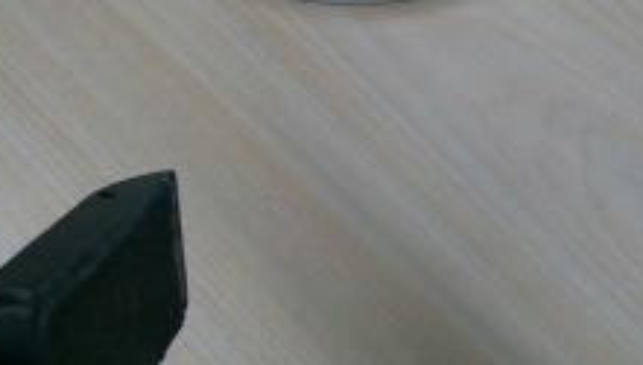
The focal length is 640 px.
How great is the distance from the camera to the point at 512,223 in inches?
6.91

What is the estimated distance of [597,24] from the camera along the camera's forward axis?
0.617 feet

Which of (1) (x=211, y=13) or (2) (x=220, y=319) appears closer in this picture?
(2) (x=220, y=319)

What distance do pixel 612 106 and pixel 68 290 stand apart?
163 millimetres

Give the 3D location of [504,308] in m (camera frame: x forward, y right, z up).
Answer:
(0.170, 0.050, -0.034)

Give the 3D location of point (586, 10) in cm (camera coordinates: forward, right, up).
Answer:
(18.9, 8.3, 5.4)

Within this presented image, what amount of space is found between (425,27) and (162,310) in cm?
13.2

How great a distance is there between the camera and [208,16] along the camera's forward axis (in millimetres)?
200

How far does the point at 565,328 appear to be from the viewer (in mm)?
168

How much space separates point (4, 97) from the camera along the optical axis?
0.650 ft

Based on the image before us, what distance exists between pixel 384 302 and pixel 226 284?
0.043 m

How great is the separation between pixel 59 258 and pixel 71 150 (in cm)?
12.7

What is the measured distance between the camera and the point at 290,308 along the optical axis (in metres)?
0.175

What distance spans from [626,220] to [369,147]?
0.076 m

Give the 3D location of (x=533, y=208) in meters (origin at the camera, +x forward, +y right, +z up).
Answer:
(0.176, 0.060, -0.008)

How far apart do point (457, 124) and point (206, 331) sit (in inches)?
3.59

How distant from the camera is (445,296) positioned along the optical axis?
17.2 centimetres

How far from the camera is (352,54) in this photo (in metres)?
0.192

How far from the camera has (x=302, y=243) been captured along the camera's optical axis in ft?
0.589

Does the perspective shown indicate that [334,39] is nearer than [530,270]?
No
